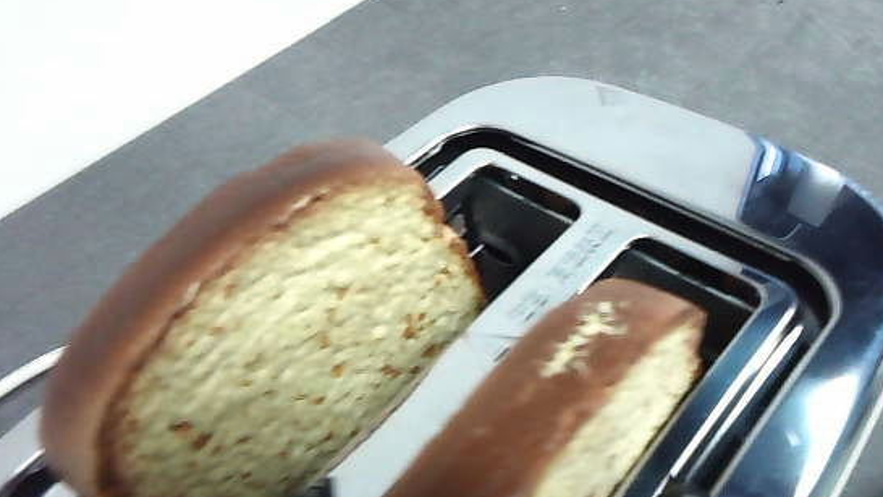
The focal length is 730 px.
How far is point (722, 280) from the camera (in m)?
0.187
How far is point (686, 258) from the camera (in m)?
0.192
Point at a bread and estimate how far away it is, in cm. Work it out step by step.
Position in the image: (275, 321)
Edges: (82, 496), (427, 187)
Apparent span = √((427 - 82)² + (496 - 187)²) = 463 px
Physical span ≈ 10.1 cm
Distance = focal length · physical span / apparent span = 730 · 10.1 / 463 = 15.9 cm
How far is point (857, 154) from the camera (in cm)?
47.8
